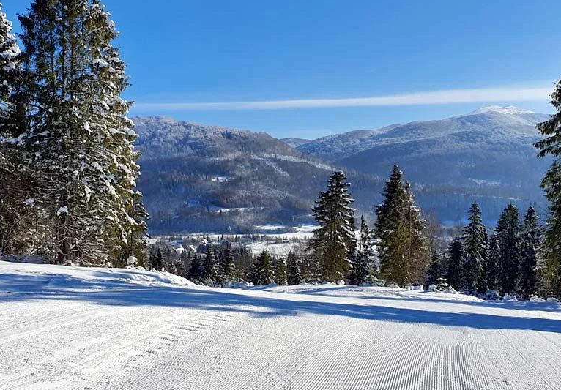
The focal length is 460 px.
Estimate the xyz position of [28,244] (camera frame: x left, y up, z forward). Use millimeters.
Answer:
(10136, -2032, 18507)

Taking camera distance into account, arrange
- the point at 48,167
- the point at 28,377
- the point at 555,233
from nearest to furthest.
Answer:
the point at 28,377, the point at 48,167, the point at 555,233

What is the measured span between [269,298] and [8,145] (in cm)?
1420

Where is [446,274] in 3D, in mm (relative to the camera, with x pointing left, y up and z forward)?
(-19441, -9446, 54162)

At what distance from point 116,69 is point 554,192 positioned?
19.0m

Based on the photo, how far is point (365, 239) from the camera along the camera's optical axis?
41509 mm

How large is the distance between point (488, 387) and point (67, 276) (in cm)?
746

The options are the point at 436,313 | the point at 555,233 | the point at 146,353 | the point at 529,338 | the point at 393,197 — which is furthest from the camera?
the point at 393,197

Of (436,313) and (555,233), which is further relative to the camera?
(555,233)

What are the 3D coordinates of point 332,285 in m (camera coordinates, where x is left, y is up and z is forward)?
(-2.38, -4.16, 20.92)

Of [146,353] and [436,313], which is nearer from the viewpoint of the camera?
[146,353]

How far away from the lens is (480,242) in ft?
156

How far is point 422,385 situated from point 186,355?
1844 millimetres

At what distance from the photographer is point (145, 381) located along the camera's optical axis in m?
2.97

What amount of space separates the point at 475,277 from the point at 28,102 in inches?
1771

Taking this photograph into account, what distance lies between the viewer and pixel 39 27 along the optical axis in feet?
56.2

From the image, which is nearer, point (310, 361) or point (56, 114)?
point (310, 361)

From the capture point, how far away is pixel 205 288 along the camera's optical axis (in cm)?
996

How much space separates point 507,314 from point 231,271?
52.3 m

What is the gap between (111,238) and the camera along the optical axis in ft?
62.8

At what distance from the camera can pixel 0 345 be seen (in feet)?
11.3

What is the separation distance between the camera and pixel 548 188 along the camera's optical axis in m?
20.3

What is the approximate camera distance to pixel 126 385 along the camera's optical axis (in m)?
2.88
